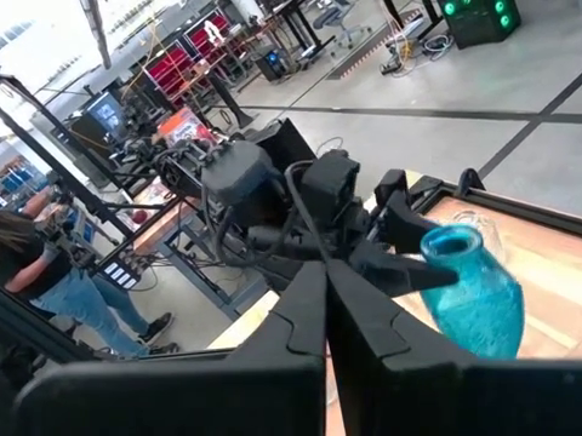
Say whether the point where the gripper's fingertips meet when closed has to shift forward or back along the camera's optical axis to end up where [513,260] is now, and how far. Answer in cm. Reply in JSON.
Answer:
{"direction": "forward", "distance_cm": 52.9}

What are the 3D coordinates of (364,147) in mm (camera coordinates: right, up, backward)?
(601, 585, -3257)

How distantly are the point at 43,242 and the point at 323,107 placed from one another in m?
3.317

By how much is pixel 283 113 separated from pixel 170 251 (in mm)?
3233

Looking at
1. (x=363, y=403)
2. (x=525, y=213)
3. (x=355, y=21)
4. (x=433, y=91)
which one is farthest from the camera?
(x=355, y=21)

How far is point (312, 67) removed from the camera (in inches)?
218.52

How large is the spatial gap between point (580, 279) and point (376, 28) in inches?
204.36

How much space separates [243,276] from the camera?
8.192 ft

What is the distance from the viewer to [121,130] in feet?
11.250

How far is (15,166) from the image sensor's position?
428.0 cm

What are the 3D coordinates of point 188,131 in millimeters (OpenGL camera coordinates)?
(-558, 472, -2127)

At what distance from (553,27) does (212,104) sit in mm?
3715

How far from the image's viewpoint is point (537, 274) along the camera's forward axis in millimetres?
596

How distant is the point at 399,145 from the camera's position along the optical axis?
2.910 metres

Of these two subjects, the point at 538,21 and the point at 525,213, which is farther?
the point at 538,21

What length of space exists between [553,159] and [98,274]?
235.9 centimetres

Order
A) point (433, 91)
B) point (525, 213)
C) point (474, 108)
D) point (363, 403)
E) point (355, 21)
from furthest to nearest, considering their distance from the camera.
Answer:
point (355, 21) > point (433, 91) > point (474, 108) > point (525, 213) > point (363, 403)

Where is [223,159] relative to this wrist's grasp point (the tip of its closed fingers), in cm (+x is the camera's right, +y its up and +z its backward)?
(-7.3, 7.4, -26.8)

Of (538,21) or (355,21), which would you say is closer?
(538,21)

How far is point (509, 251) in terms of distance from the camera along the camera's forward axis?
2.146 feet

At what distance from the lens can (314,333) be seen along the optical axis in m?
0.070

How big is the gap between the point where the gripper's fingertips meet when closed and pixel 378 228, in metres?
0.273

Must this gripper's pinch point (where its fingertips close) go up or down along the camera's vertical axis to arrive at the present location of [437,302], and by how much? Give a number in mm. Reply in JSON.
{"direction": "down", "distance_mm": 49}

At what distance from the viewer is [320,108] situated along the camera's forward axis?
4.577 meters

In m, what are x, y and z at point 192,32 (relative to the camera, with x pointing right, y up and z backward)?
(-1.232, 2.315, -4.836)

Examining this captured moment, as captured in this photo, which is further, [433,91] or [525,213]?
[433,91]
